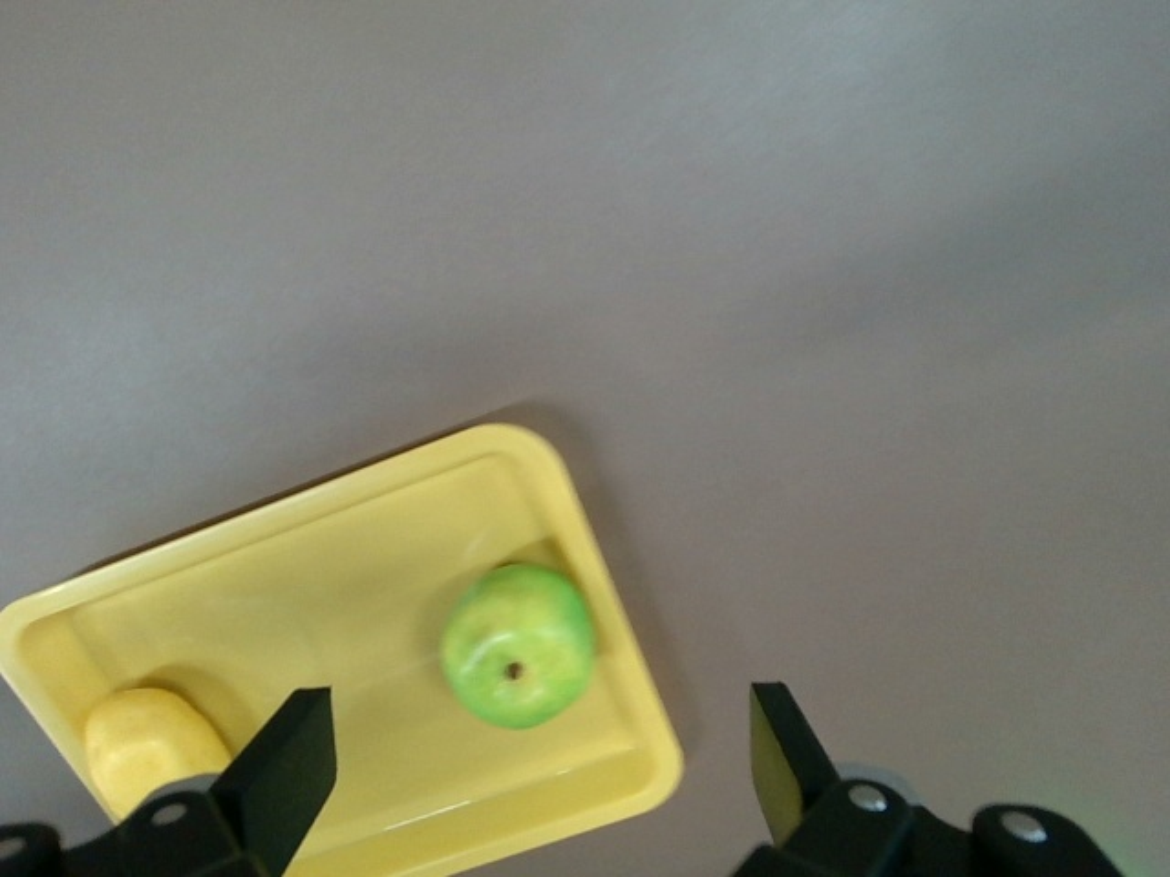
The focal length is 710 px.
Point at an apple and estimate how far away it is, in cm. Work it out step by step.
Pixel: (518, 644)
Endpoints: (449, 681), (589, 610)
Size in pixels = √((589 - 449)² + (681 - 610)²) = 157 px
Actual size ≈ 7.9 cm
Depth = focal length · actual size / size in pixels = 710 · 7.9 / 157 = 35.7 cm
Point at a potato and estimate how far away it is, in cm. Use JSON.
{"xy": [147, 742], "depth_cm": 38.2}
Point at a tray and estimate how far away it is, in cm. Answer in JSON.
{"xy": [313, 585], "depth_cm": 40.5}
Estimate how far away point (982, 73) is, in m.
0.340
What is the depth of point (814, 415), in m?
0.390
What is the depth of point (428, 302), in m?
0.365
